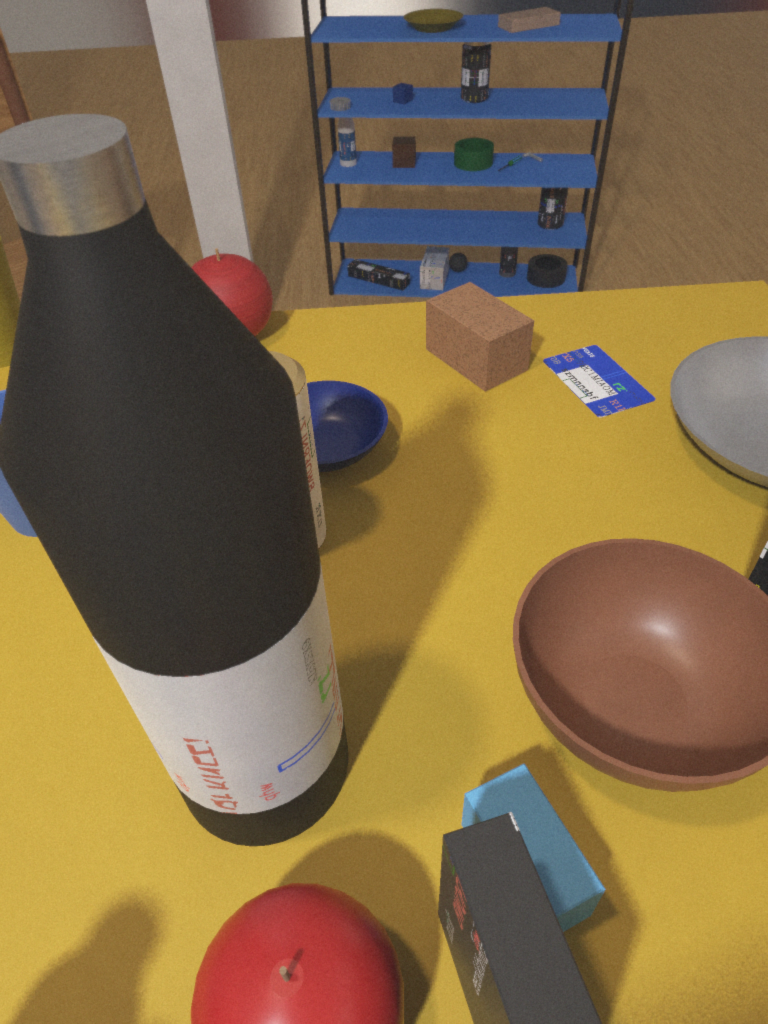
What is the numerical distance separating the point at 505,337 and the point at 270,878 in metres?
0.412

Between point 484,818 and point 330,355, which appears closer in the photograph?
point 484,818

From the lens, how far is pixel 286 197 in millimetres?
2681

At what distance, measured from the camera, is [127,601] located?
219 mm

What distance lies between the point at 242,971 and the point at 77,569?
15.7 cm

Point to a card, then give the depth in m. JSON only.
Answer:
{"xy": [598, 381], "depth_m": 0.607}

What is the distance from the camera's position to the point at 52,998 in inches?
12.55

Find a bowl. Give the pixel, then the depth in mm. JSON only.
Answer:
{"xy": [648, 663], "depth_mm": 418}

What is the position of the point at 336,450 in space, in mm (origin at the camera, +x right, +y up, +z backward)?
(-36, 46, -554)

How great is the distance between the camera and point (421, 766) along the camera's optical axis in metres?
0.385

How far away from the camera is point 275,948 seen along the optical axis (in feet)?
0.865

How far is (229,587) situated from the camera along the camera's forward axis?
22.4cm

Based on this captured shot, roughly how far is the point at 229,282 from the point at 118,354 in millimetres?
461

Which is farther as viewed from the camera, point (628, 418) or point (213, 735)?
point (628, 418)

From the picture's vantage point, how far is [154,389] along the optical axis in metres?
0.185

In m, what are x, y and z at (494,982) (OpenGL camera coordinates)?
(0.035, -0.150, -0.236)

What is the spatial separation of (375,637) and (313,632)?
6.63 inches

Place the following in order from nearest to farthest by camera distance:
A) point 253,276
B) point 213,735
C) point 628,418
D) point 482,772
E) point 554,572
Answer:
point 213,735
point 482,772
point 554,572
point 628,418
point 253,276

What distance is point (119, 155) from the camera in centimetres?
16.5
